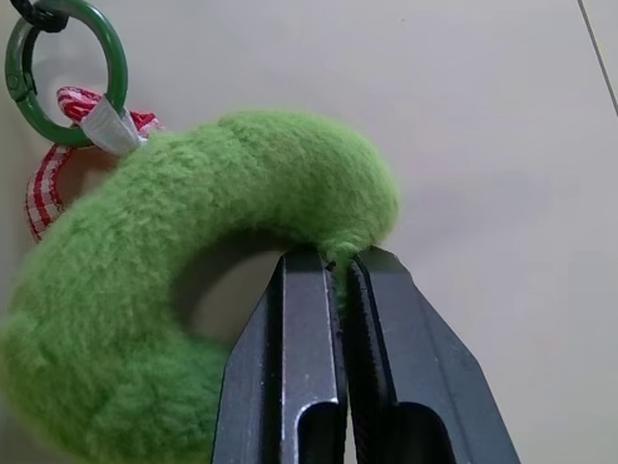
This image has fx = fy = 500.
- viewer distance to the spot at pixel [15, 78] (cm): 9
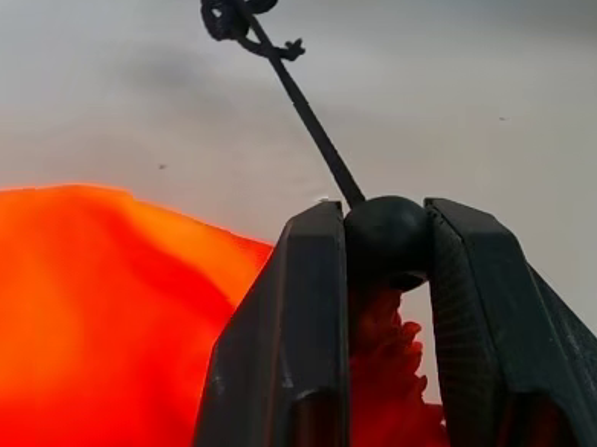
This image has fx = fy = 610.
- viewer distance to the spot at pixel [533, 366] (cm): 6
